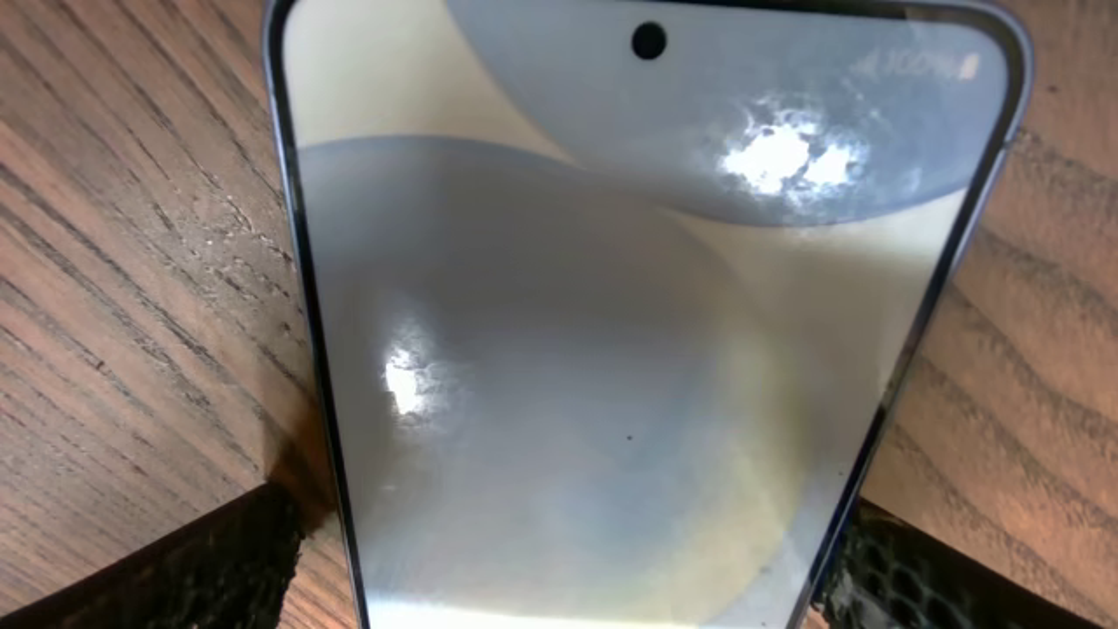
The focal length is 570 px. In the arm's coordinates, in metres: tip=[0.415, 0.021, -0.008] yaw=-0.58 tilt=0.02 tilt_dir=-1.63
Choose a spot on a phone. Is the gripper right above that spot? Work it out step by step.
Phone: at (634, 198)
Going straight down, the gripper lands at: (555, 515)
Gap right in the image ~ 0.009 m
Gap up in the image ~ 0.055 m
Image right, in the arm's axes = (cos(yaw), sin(yaw)) = (cos(-0.58), sin(-0.58)) = (0.836, -0.548)
Image up, in the arm's axes = (-sin(yaw), cos(yaw)) = (0.548, 0.836)
Move = gap right * image right + gap up * image up = 0.009 * (0.836, -0.548) + 0.055 * (0.548, 0.836) = (0.038, 0.041) m
New position = tip + move = (0.415, 0.021) + (0.038, 0.041) = (0.453, 0.062) m
Distance to move = sqrt(0.038**2 + 0.041**2) = 0.056 m
Lined up (within 0.02 m)? 0.056 >= 0.02, so no
